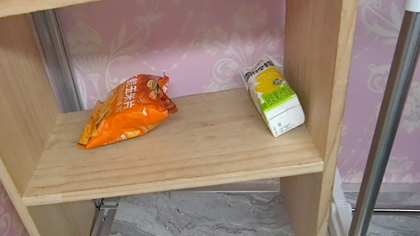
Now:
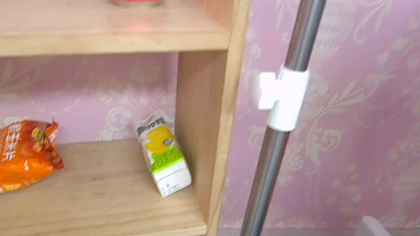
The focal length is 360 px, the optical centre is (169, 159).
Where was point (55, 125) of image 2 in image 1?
[166, 78]
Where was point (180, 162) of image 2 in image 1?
[292, 99]
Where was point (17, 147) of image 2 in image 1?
[135, 97]
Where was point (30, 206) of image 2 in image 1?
[149, 150]
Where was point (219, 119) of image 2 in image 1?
[337, 39]
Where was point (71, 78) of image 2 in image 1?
[178, 34]
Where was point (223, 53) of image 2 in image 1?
out of view
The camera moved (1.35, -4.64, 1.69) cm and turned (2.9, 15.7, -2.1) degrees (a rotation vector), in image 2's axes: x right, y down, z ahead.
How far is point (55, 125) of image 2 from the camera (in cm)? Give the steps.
In image 1: (166, 78)
Lens distortion: small, but non-square pixels can throw off triangulation
Estimated depth ≈ 53.0 cm
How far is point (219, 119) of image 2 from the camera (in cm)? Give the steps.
In image 1: (337, 39)
Lens distortion: small, but non-square pixels can throw off triangulation
Estimated depth ≈ 35.8 cm
